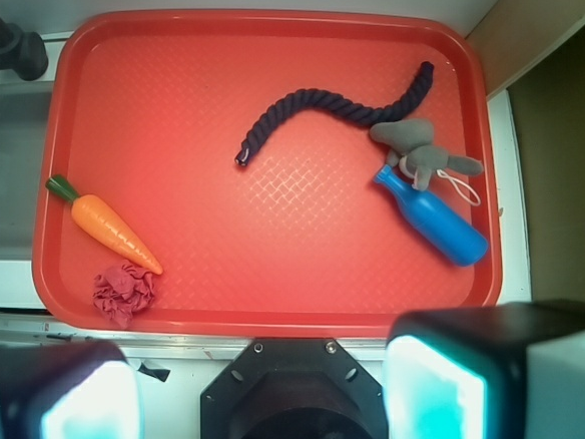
- Is the separation between the spot at pixel column 157, row 75 and the camera under 20 inches?
- Yes.
- Camera distance of the tray at column 262, row 314? No need to be exact. Reply in plain English.
- The estimated depth of the tray at column 262, row 314 from the camera is 11 inches.
- Please report the distance between the lens and the spot at pixel column 26, row 223. No need to be exact. Reply in plain English.
- The camera sees the spot at pixel column 26, row 223 at a depth of 11 inches.
- Guess how far the spot at pixel column 16, row 51 is from the lens. No need to be exact. Reply in plain English.
- The distance from the camera to the spot at pixel column 16, row 51 comes out to 11 inches.
- ok so the spot at pixel column 442, row 201 and the spot at pixel column 522, row 186, which one is further away from the camera in this shot
Reply in plain English.
- Ranking the spot at pixel column 442, row 201 and the spot at pixel column 522, row 186 by depth, the farther comes out as the spot at pixel column 522, row 186.
- what's the real distance the tray at column 262, row 314 to the spot at pixel column 522, row 186
No need to be exact. Reply in plain English.
- Measured in 3D, the distance from the tray at column 262, row 314 to the spot at pixel column 522, row 186 is 11 inches.
